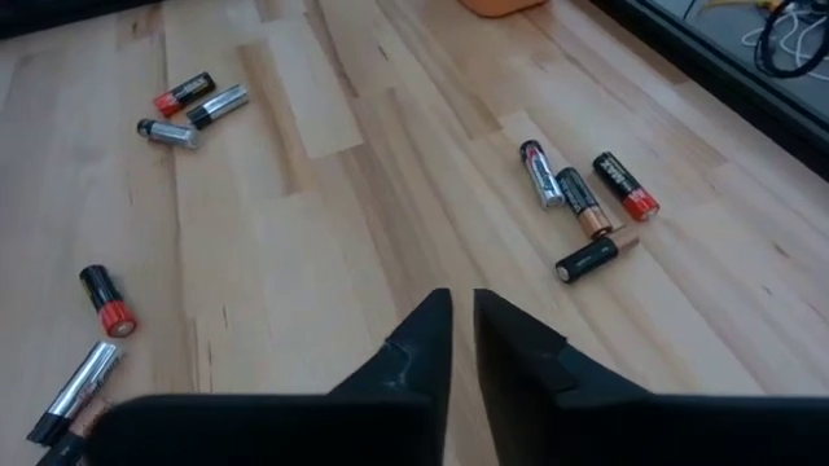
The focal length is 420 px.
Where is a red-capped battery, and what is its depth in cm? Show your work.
Position in the image: (200, 84)
Endpoints: (159, 109), (211, 77)
Size in the image = √((211 − 159)² + (109 − 77)²) = 61 px
Physical size ≈ 4.8 cm
Depth = focal length × physical size ÷ size in the image = 420 × 4.8 ÷ 61 = 33.0 cm
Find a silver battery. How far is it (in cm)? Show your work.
Position in the image: (169, 133)
Endpoints: (137, 126), (200, 140)
Size in the image = √((200 − 137)² + (140 − 126)²) = 65 px
Physical size ≈ 4.9 cm
Depth = focal length × physical size ÷ size in the image = 420 × 4.9 ÷ 65 = 31.7 cm
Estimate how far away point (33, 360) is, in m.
0.226
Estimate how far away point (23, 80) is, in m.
0.379
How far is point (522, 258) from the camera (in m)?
0.242
